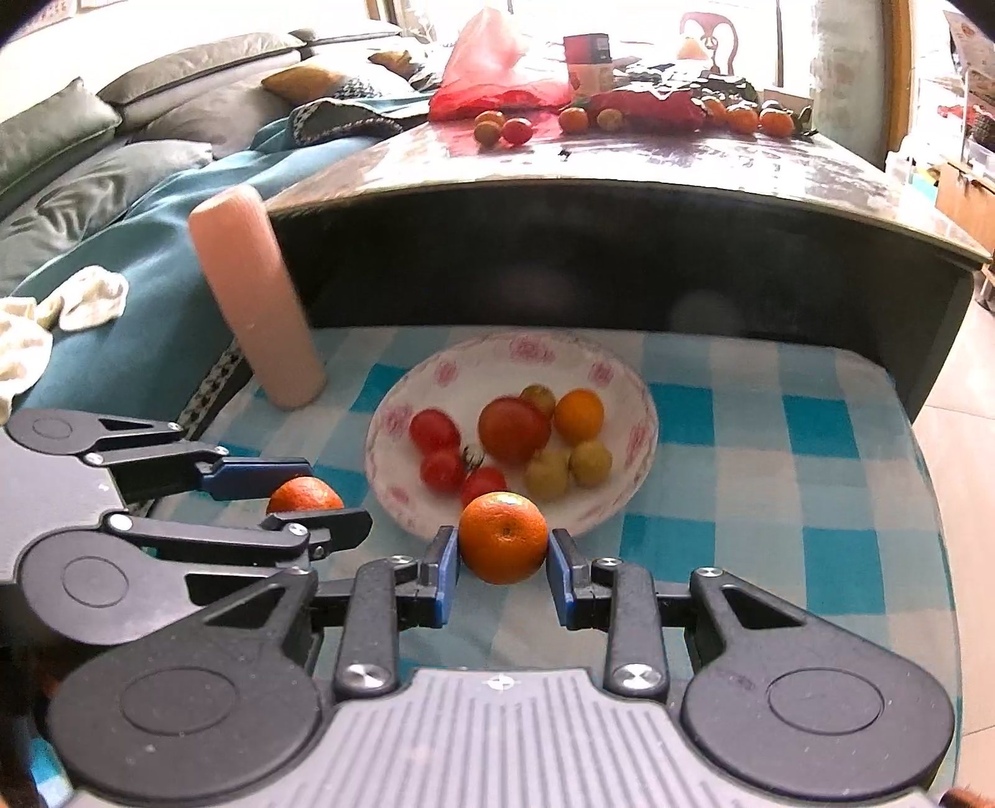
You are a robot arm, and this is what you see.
teleop here, will the larger tomato at (513, 430) fit between the pads at 0.05m open? (yes/no)

yes

how far between the orange fruit at (502, 531) and the blue-checked cloth at (789, 475)
A rough figure will do.

approximately 0.22m

Please tell me the depth of the blue-checked cloth at (789, 475) as seen from the camera. A rough figure will do.

approximately 0.25m

